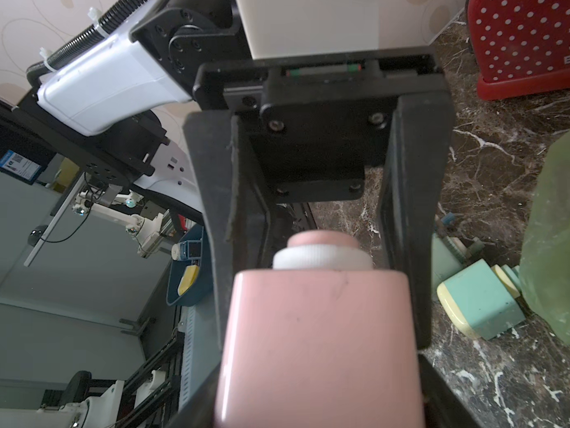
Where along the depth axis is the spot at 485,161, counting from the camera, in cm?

39.4 centimetres

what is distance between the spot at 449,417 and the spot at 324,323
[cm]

3.8 centimetres

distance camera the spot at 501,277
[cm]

26.0 centimetres

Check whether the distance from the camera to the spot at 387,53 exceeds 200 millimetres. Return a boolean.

False

